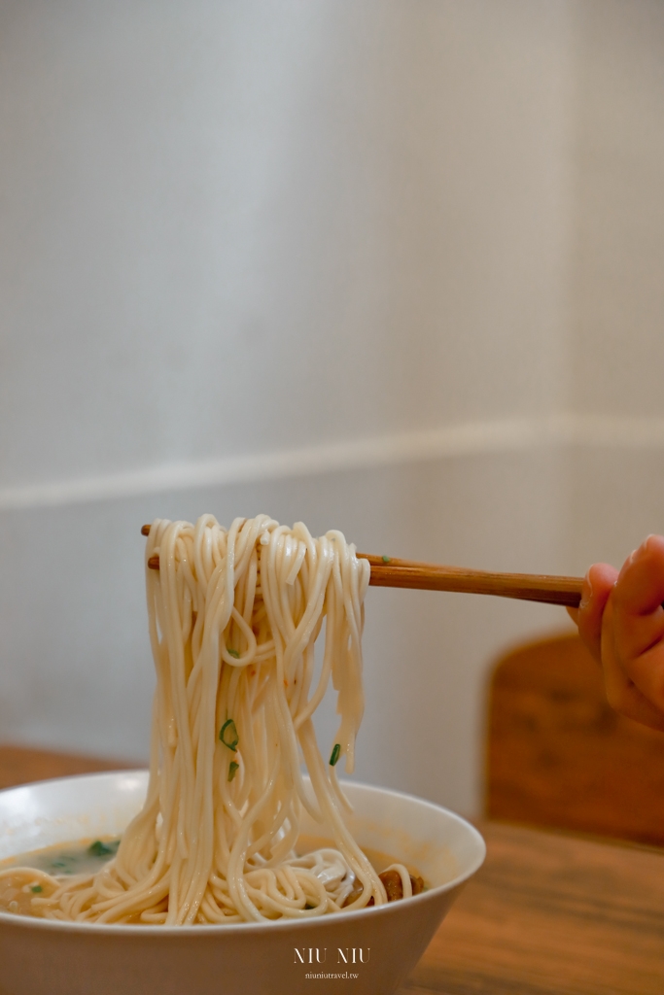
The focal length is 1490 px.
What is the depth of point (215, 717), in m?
0.565
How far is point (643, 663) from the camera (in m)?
0.521
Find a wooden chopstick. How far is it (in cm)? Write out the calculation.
Pixel: (463, 579)
Opposite edges: (143, 534), (579, 591)
Apparent size = sqrt((579 - 143)**2 + (591 - 534)**2) = 440 px
Real size ~ 16.3 cm
Depth = focal length * real size / apparent size = 1490 * 16.3 / 440 = 55.2 cm
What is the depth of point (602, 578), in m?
0.544
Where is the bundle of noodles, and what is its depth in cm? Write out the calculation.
Pixel: (240, 734)
Opposite edges: (204, 921), (276, 525)
Apparent size = sqrt((276 - 204)**2 + (921 - 525)**2) = 402 px
Real size ~ 15.3 cm
Depth = focal length * real size / apparent size = 1490 * 15.3 / 402 = 56.7 cm
